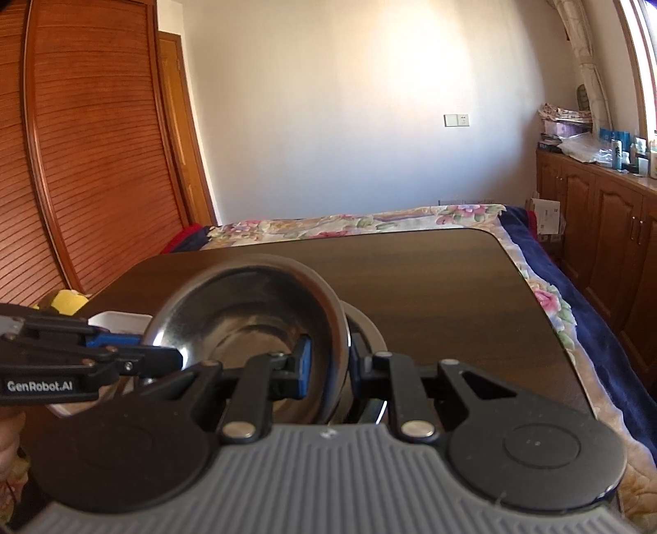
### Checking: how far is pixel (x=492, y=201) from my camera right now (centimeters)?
Roughly 190.5 centimeters from the viewpoint.

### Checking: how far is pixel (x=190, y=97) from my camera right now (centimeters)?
Roughly 198.4 centimeters from the viewpoint.

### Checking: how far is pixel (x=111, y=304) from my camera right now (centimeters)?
Roughly 40.6 centimeters from the viewpoint.

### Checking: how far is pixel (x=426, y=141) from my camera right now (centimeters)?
Roughly 184.9 centimeters from the viewpoint.

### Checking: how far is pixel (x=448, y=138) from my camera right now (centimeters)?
Roughly 179.9 centimeters from the viewpoint.

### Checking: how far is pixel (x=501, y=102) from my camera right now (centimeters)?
Roughly 158.2 centimeters from the viewpoint.

